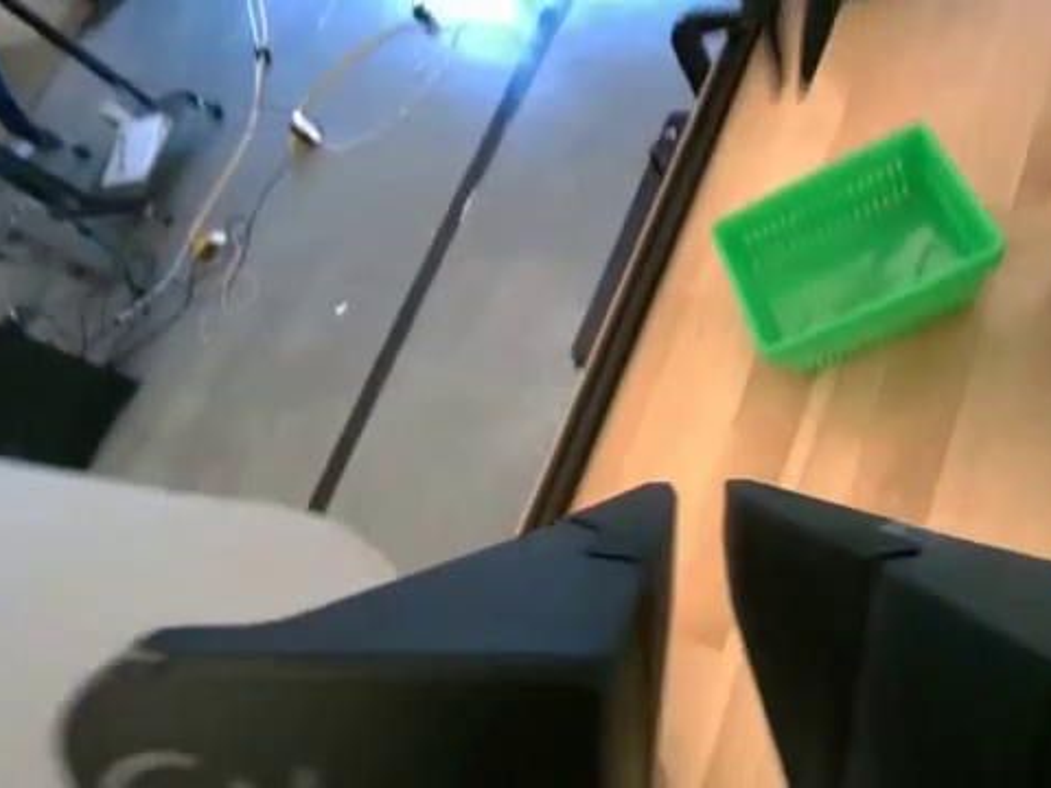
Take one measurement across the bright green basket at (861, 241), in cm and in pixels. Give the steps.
Physical size ≈ 12.6 cm
Edges: (817, 169), (899, 332)
Size in the image = √((899 - 817)² + (332 - 169)²) = 182 px
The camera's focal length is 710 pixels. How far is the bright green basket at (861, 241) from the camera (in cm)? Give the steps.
Depth = focal length × physical size / size in the image = 710 × 12.6 / 182 = 49.2 cm
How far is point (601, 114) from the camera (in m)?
2.337
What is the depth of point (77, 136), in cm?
366.8
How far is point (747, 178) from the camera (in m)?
0.597
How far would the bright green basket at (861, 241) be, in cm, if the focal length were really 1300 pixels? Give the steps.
Depth = focal length × physical size / size in the image = 1300 × 12.6 / 182 = 90.0 cm
